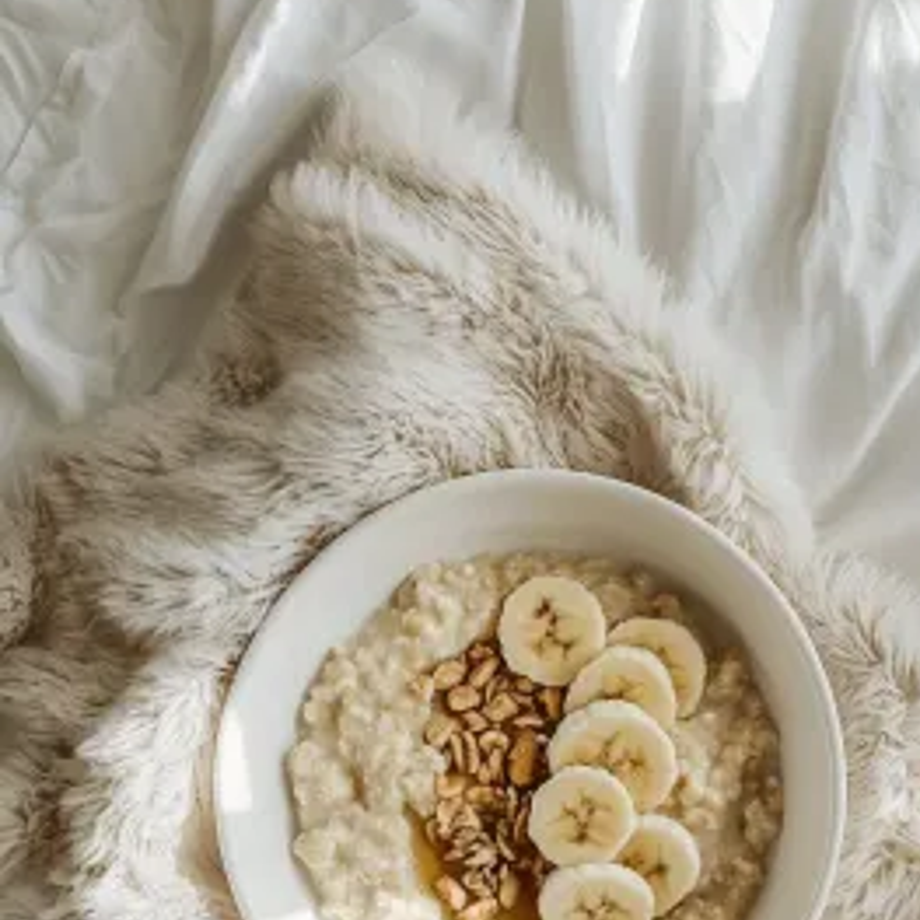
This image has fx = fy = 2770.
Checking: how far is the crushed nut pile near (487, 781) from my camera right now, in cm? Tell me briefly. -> That's 77.9 centimeters.
